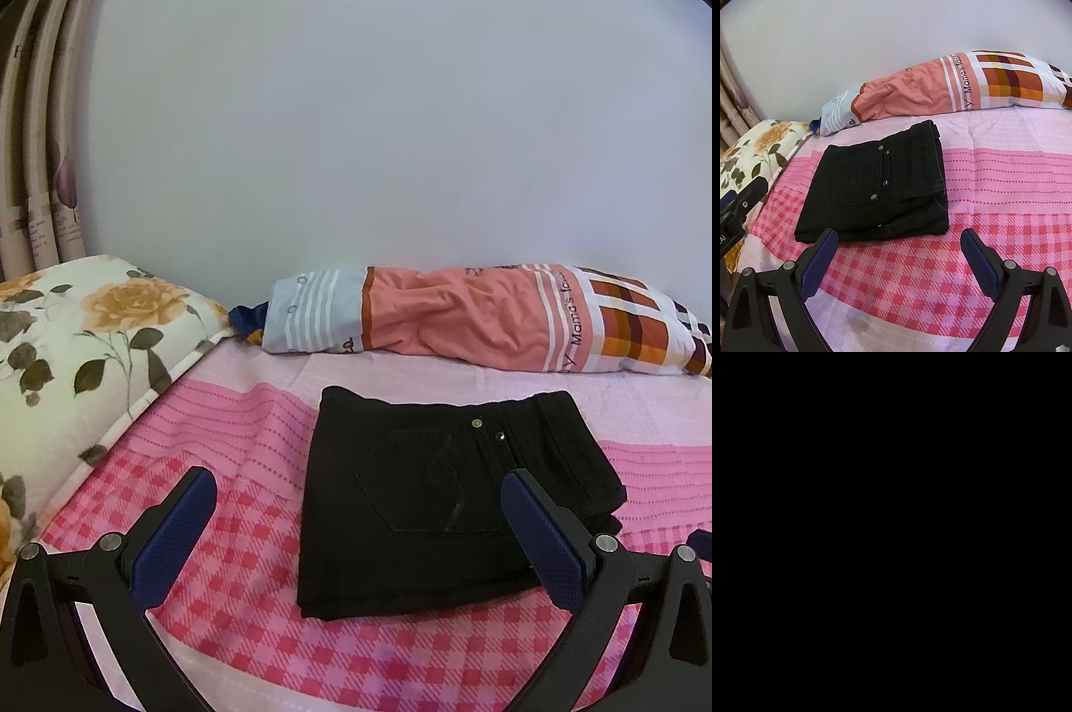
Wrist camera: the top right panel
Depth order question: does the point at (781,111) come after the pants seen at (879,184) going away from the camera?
Yes
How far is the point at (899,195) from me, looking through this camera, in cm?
Close to 20.5 cm.
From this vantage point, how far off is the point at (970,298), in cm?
Looks like 13.6 cm.
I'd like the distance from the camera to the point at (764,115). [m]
I'd estimate 0.732 m.
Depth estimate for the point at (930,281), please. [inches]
The point at (930,281) sits about 6.6 in away.
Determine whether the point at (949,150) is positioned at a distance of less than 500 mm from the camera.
Yes
